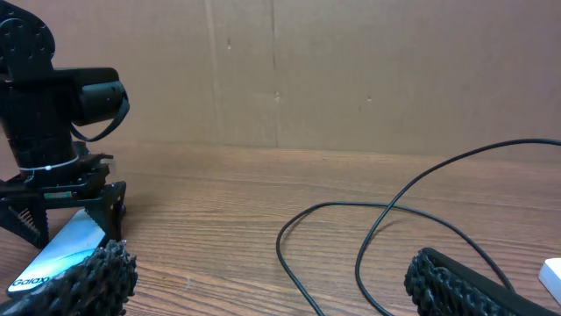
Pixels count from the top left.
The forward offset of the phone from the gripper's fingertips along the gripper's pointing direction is 0.23 m.
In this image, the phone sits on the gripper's left.
